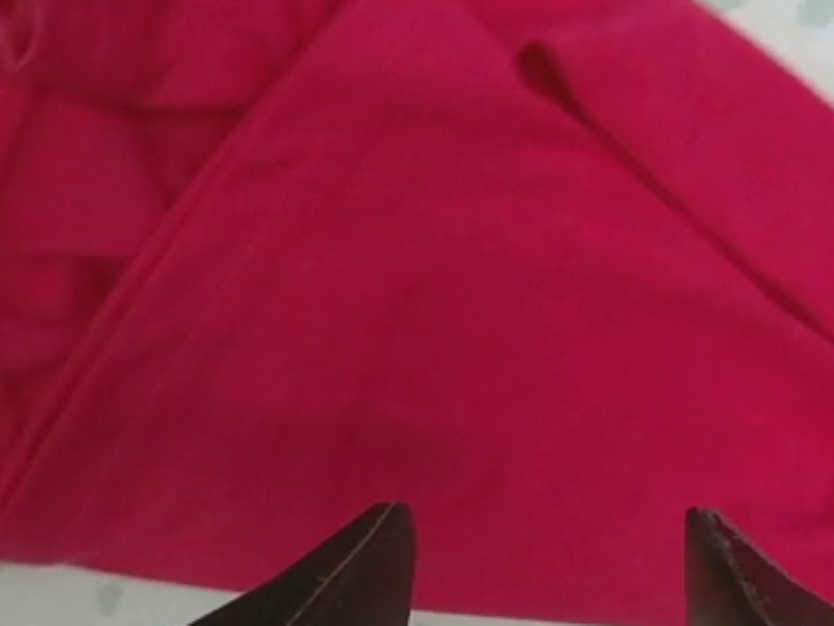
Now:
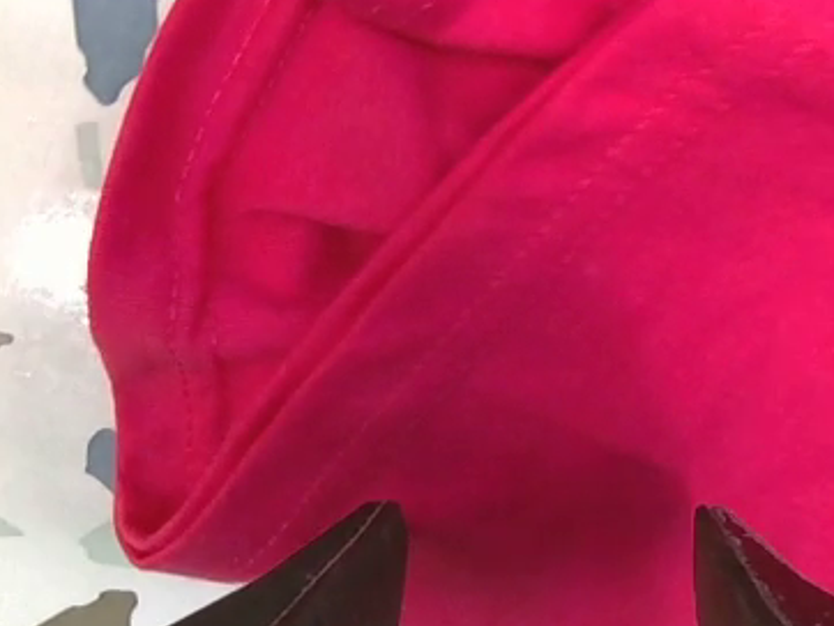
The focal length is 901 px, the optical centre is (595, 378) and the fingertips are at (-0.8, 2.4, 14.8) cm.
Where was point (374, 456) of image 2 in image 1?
[151, 438]
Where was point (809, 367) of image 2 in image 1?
[491, 313]
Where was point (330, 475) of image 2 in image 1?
[117, 458]
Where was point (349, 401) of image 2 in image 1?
[120, 396]
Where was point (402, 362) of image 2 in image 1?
[160, 358]
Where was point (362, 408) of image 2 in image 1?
[133, 400]
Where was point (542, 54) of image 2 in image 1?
[229, 106]
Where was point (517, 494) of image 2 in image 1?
[278, 451]
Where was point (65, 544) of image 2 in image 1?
out of view
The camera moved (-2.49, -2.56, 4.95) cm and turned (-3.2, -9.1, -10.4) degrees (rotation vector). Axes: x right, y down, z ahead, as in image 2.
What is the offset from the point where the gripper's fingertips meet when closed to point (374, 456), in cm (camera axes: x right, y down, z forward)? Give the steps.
Same point in image 1: (151, 438)
Lens distortion: small
With the camera's turn undone = (151, 438) rotated by (3.2, 9.1, 10.4) degrees = (318, 322)
Parallax in y = 322 − 456 = -134 px
Pixels from centre = 322 − 378 = -56 px
Depth = (focal length × move down − pixels from centre × move ahead) / parallax = (901 × (-2.56) − (-56) × 4.95) / (-134) = (-2306.56 − (-277.2)) / (-134) = -2029.36 / (-134) = 15.1 cm
Right of the camera = (x − centre x) × depth / focal length = (374 − 595) × 15.1 / 901 = -3.7 cm
Down from the camera = (y − centre y) × depth / focal length = (456 − 378) × 15.1 / 901 = 1.3 cm
From the fingertips = (right, down, depth) − fingertips = (-3.7, 1.3, 15.1) − (-0.8, 2.4, 14.8) = (-2.9, -1.1, 0.3) cm
Between the fingers? maybe
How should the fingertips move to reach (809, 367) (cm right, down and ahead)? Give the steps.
Same point in image 1: (491, 313)
Lens distortion: small
With the camera's turn undone = (491, 313) rotated by (3.2, 9.1, 10.4) degrees = (652, 258)
Parallax in x = 652 − 809 = -157 px
Pixels from centre = 652 − 595 = 57 px
Depth = (focal length × move right − pixels from centre × move ahead) / parallax = (901 × (-2.49) − 57 × 4.95) / (-157) = (-2243.49 − 282.15) / (-157) = -2525.64 / (-157) = 16.1 cm
Right of the camera = (x − centre x) × depth / focal length = (809 − 595) × 16.1 / 901 = 3.8 cm
Down from the camera = (y − centre y) × depth / focal length = (367 − 378) × 16.1 / 901 = -0.2 cm
From the fingertips = (right, down, depth) − fingertips = (3.8, -0.2, 16.1) − (-0.8, 2.4, 14.8) = (4.6, -2.6, 1.3) cm
Between the fingers? no
